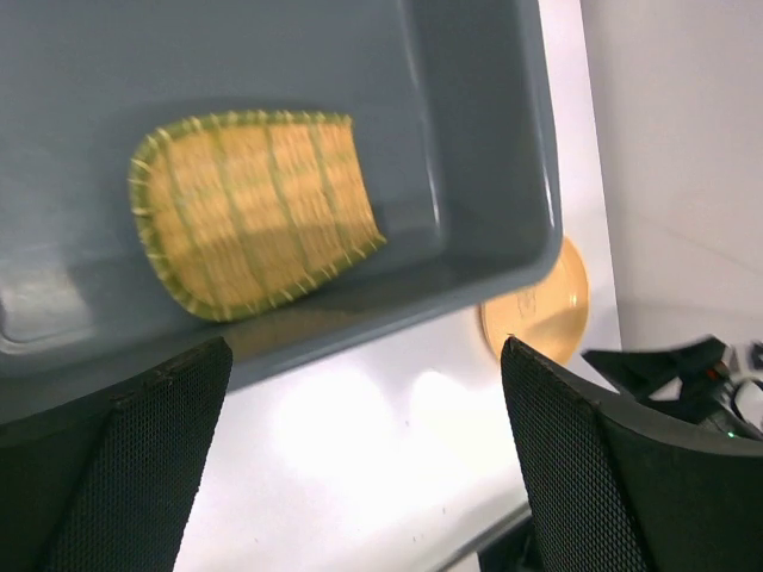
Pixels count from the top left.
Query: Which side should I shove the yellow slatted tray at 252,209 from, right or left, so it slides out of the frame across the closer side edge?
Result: Right
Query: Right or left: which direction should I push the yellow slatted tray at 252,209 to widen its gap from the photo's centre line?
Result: Left
